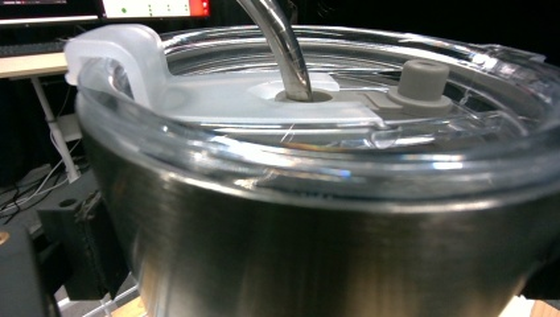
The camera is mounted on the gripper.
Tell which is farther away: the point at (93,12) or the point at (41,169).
point at (41,169)
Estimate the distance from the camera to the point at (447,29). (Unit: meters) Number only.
0.89
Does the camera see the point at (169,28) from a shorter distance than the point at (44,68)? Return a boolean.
false
